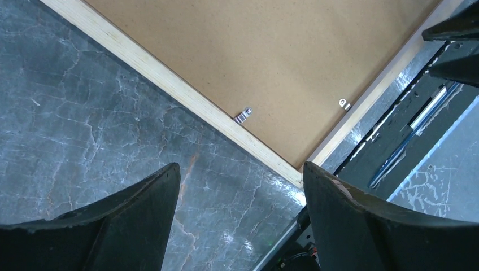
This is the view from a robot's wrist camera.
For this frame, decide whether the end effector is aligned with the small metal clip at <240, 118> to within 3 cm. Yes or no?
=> No
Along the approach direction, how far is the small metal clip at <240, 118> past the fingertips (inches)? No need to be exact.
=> The small metal clip at <240, 118> is 3 in ahead.
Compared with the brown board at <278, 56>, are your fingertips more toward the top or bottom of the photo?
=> The fingertips are closer to the bottom edge than the brown board at <278, 56>.
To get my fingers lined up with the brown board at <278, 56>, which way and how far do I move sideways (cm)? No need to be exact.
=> Should be 4 cm to the right.
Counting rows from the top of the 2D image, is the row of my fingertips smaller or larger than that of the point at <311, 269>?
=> The row number is smaller for the fingertips.
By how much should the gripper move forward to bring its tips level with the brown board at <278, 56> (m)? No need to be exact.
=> Around 0.12 m to go.
